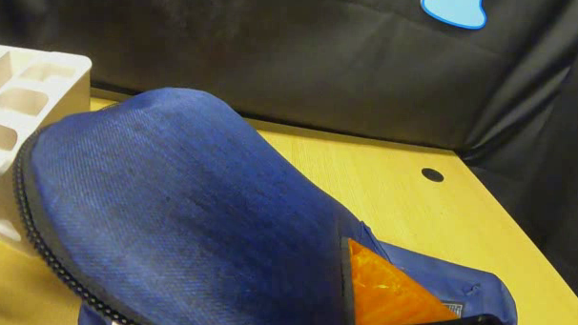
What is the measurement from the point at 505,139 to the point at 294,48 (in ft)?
2.188

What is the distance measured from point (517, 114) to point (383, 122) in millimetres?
410

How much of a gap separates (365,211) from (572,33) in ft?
2.594

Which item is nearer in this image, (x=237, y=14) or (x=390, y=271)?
(x=390, y=271)

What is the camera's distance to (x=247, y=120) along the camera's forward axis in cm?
62.7

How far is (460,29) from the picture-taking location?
50.9 cm

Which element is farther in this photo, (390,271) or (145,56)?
(145,56)

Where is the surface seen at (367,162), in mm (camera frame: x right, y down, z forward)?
(160, 2, 616)

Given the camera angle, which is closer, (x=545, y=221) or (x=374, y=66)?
(x=374, y=66)

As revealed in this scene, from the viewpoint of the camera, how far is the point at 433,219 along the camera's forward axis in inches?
19.41

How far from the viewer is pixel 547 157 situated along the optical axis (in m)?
0.709

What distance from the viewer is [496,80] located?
0.597m

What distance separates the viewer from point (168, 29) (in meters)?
0.480

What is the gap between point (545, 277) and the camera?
375mm

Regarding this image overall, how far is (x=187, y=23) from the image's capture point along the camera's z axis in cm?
47.7

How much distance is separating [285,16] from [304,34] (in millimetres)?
53

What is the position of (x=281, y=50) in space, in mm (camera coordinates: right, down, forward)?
(-18, -231, 530)

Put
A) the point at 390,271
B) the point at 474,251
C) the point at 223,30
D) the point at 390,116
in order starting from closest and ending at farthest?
1. the point at 390,271
2. the point at 474,251
3. the point at 223,30
4. the point at 390,116

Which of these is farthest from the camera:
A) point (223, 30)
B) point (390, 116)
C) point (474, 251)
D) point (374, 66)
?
point (390, 116)

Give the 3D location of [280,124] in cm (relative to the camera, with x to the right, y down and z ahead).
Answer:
(-1.8, -9.3, 66.4)

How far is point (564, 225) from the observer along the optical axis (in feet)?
2.164

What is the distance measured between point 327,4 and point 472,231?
0.536 m

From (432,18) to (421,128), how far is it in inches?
11.59
